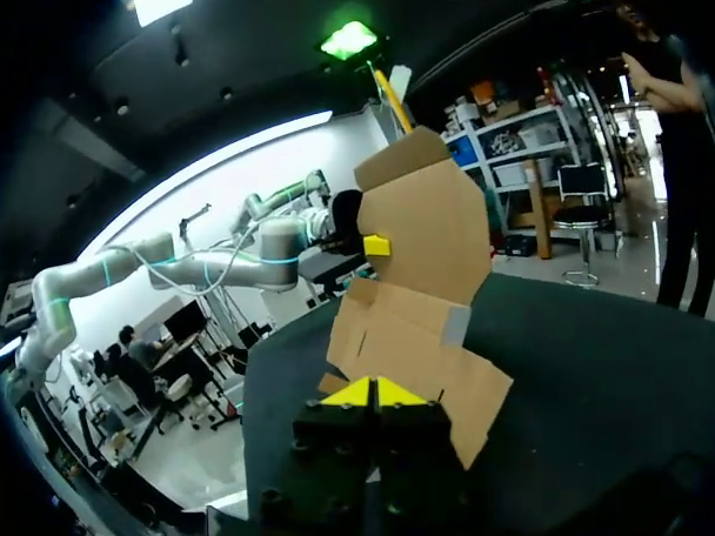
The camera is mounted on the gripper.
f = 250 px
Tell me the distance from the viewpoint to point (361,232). Depth: 40.4 centimeters.
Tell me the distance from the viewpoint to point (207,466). Depth: 108.9 centimeters.
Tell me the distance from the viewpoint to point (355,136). Depth: 343.4 centimeters.
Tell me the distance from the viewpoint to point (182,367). Depth: 193.5 centimeters.
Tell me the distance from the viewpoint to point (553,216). Depth: 106.0 centimeters.
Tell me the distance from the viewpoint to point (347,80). Depth: 305.7 centimeters.
